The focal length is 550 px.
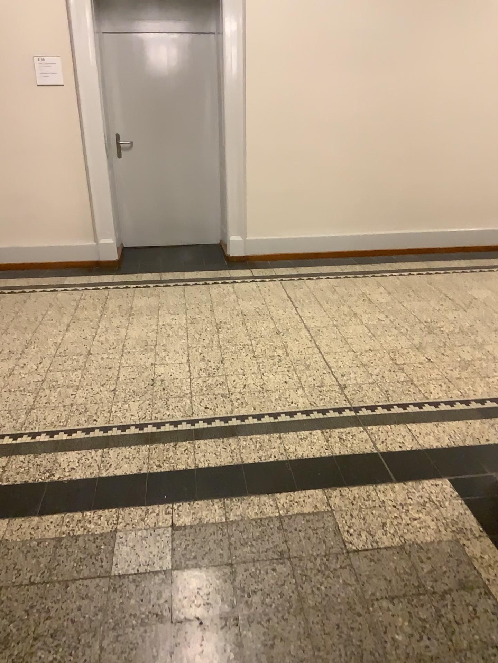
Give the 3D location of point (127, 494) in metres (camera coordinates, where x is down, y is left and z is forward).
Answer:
(0.68, 0.48, 2.19)

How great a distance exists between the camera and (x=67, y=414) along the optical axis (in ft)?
8.97

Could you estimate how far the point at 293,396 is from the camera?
2.89m

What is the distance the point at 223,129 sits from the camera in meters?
4.84

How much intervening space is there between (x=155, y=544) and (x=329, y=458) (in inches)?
32.9

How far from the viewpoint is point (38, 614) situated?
168 cm

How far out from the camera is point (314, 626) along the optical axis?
1646mm

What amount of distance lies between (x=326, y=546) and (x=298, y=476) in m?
0.39

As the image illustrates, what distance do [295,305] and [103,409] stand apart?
1.79 metres

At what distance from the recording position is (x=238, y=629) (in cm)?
163

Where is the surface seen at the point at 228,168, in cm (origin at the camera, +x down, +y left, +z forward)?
(-137, 17, 486)

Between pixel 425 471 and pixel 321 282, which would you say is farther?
pixel 321 282

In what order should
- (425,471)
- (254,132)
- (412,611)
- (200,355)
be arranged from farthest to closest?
(254,132) → (200,355) → (425,471) → (412,611)

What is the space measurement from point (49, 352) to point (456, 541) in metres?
2.51

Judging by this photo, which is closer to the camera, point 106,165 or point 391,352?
point 391,352

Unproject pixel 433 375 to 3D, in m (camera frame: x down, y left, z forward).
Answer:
(0.29, -1.03, 3.08)

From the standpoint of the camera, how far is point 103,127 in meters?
4.79

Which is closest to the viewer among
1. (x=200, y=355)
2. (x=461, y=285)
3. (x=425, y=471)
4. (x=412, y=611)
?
(x=412, y=611)

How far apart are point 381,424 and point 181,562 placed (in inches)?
47.3

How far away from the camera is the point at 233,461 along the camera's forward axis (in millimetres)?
2387

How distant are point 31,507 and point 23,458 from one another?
13.4 inches

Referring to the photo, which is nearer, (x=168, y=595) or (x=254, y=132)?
(x=168, y=595)

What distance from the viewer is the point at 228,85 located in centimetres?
470
